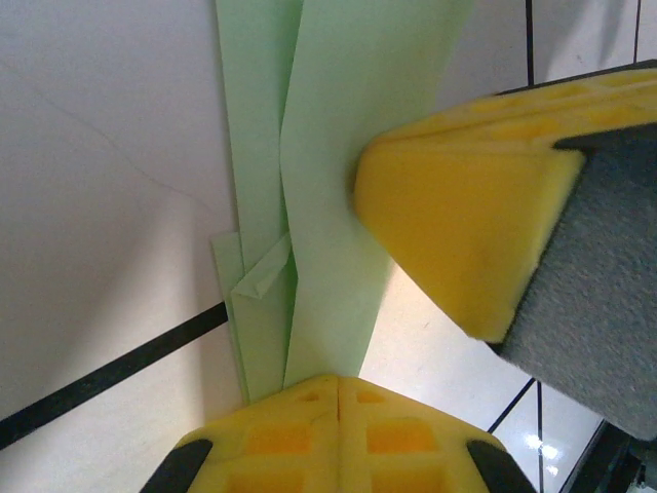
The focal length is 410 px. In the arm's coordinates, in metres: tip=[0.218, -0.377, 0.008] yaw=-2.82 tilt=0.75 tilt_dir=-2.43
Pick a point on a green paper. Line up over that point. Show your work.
Green paper: pixel (371, 57)
Spot straight below the gripper: (327, 393)
Offset right in the image ≈ 0.010 m
Offset up in the image ≈ 0.075 m
Image right, in the arm's axes = (cos(yaw), sin(yaw)) = (cos(-2.82), sin(-2.82)) = (-0.949, -0.316)
Image up, in the arm's axes = (-sin(yaw), cos(yaw)) = (0.316, -0.949)
Move = offset right × image right + offset up × image up = 0.010 × (-0.949, -0.316) + 0.075 × (0.316, -0.949) = (0.014, -0.074) m
New position = tip + move = (0.218, -0.377) + (0.014, -0.074) = (0.232, -0.451) m
Length of the move = √(0.014² + (-0.074)²) = 0.075 m
Already lined up (within 0.02 m)? 0.075 ≥ 0.02, so no
